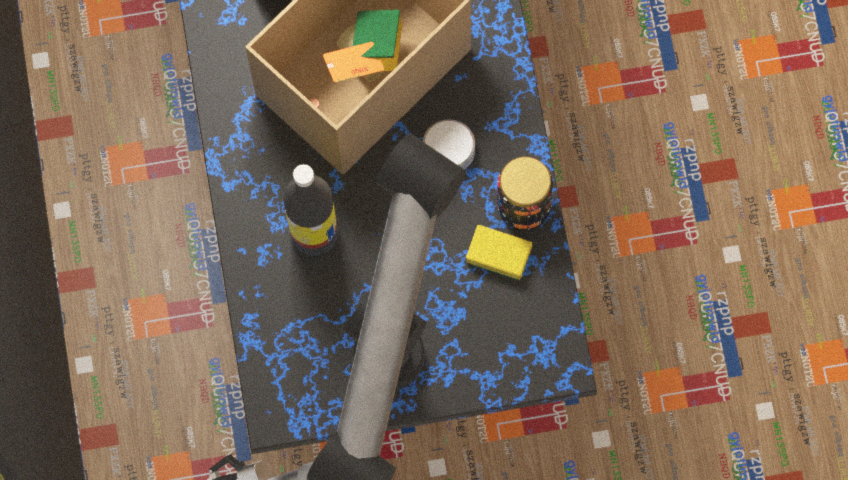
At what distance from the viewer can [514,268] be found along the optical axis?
4708 millimetres

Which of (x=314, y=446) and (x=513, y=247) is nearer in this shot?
(x=513, y=247)

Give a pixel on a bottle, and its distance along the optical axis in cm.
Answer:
(310, 212), 455.9 cm

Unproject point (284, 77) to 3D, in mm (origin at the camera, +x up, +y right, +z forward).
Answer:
(266, -228, 4839)

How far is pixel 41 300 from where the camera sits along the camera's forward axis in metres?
5.348

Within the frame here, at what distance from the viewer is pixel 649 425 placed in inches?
220.55

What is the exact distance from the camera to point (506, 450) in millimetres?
5593

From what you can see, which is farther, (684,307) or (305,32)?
(684,307)

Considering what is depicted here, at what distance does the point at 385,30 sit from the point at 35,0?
134.3 centimetres

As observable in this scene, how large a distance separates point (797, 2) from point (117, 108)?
1.356m

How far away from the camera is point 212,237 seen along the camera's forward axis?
18.792ft

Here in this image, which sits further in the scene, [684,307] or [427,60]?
[684,307]

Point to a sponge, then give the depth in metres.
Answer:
[499, 252], 4.716 metres

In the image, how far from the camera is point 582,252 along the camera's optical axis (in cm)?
570.5

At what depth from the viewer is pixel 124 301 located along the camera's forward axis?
18.678 ft

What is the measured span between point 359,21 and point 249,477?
0.916 meters

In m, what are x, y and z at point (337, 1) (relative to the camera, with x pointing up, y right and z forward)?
(0.387, -0.140, 4.802)

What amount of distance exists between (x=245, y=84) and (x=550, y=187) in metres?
0.550

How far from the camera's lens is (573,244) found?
571.0 cm
